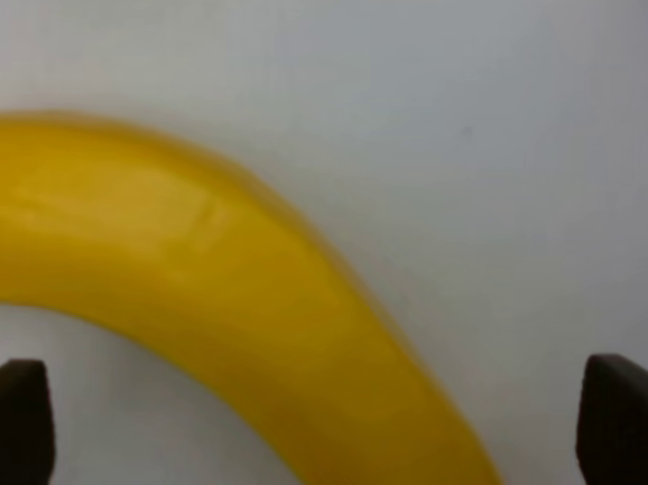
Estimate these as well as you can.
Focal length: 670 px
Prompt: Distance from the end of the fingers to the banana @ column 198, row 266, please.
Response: I'd put it at 3.2 cm.

